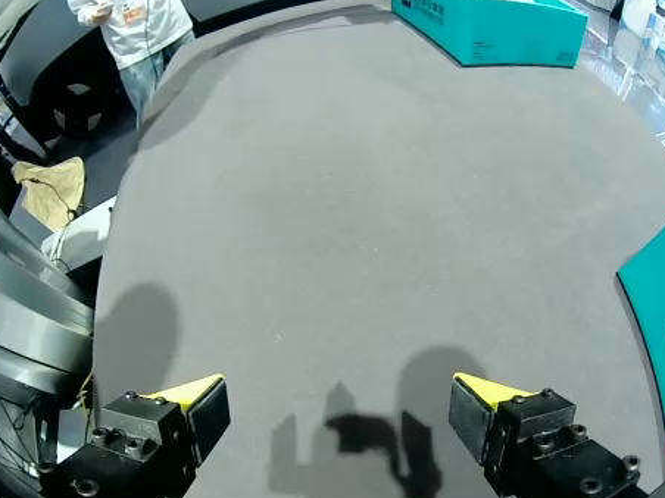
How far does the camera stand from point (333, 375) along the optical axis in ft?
0.80

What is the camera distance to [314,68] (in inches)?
19.51

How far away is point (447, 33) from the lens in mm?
436

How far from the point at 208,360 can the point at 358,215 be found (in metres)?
0.21

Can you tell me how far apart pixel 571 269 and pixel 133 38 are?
1526 millimetres

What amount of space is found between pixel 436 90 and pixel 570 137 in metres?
0.21

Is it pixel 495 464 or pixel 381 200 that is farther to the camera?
pixel 381 200

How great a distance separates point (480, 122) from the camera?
0.36m

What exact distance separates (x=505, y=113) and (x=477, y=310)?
0.994ft

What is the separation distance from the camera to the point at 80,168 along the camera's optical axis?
124.3cm

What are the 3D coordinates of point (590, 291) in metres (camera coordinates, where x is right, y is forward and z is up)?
(0.257, 0.230, -0.038)

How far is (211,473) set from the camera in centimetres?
20.9

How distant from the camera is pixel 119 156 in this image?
1759mm

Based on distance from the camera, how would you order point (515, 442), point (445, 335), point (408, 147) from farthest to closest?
point (408, 147) > point (445, 335) > point (515, 442)

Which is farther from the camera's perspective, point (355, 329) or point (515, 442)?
point (355, 329)

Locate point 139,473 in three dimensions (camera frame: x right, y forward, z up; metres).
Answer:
(-0.043, 0.045, -0.048)

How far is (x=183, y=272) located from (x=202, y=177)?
0.476 feet

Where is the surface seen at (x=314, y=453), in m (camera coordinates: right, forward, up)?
(-0.016, 0.212, -0.164)

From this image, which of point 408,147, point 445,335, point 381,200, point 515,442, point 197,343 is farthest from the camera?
point 408,147

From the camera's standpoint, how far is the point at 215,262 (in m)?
0.32

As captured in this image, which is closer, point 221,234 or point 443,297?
point 443,297

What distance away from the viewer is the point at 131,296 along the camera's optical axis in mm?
319

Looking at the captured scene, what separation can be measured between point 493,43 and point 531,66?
4.38 inches
